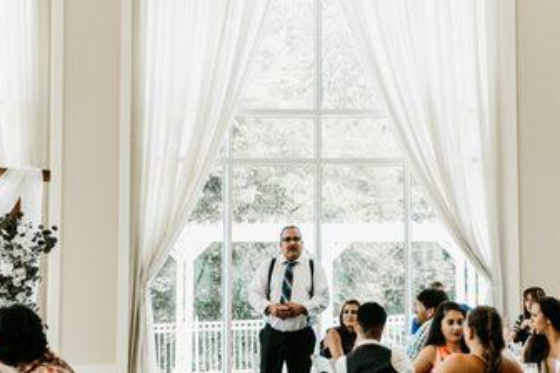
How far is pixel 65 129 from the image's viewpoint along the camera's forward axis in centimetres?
905

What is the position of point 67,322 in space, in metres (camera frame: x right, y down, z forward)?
(-1.71, 1.09, 9.00)

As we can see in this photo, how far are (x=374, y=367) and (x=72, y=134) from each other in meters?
4.39

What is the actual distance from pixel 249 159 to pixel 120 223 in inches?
56.9

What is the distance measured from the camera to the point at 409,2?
9654 mm

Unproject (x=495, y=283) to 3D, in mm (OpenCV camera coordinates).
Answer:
(1831, 828, 9320)

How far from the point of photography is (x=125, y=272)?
9.14 meters

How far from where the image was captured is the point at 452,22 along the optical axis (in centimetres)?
959

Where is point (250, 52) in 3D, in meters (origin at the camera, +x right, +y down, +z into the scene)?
(-0.25, -1.17, 9.60)

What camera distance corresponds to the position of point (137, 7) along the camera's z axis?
9.38 metres

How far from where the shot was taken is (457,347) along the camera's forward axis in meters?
6.04

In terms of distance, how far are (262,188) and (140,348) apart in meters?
1.81

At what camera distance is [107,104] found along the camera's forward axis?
9.16 metres

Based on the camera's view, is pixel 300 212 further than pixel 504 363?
Yes

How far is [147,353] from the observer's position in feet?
30.8

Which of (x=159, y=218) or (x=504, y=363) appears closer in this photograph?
(x=504, y=363)

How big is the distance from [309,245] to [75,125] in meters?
2.38

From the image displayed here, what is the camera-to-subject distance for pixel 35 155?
912 cm

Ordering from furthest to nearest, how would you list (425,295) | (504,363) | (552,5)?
(552,5)
(425,295)
(504,363)

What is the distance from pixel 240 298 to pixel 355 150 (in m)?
1.71

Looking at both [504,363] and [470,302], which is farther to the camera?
[470,302]

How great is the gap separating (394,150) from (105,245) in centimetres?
277

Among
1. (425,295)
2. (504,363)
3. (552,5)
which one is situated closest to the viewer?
(504,363)
